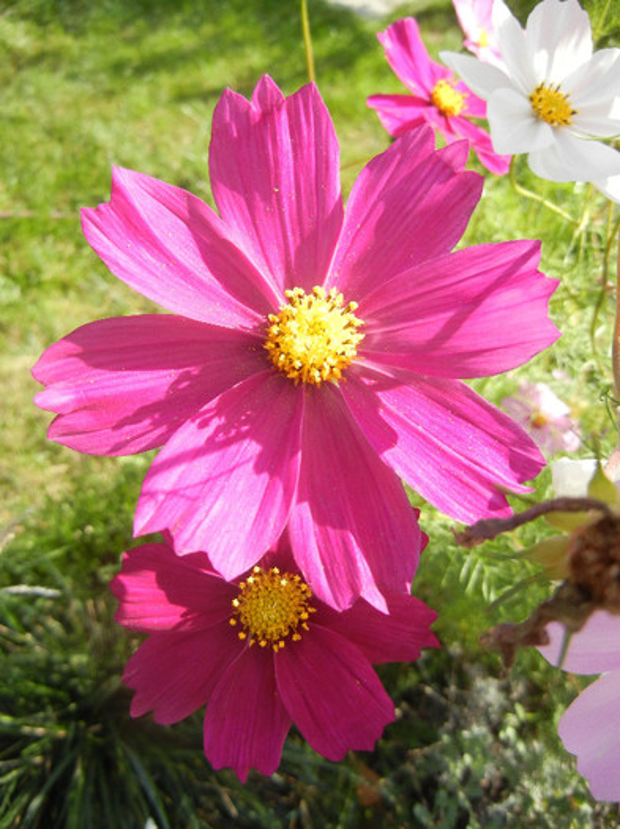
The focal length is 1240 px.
Compute the real length of the pink petal at (138,379).
Answer: 36 millimeters
I'd like to know the width of the large pink cosmos flower at (298,348).
Answer: 76 millimeters
From this photo, how wide is the pink petal at (138,379)?
Answer: 21 millimeters
Tell me how wide the flower disc floret at (314,335) is.
Answer: 16 millimeters
Compare the pink petal at (138,379) with the smaller pink cosmos flower at (261,654): which one is closer to the camera?
Answer: The pink petal
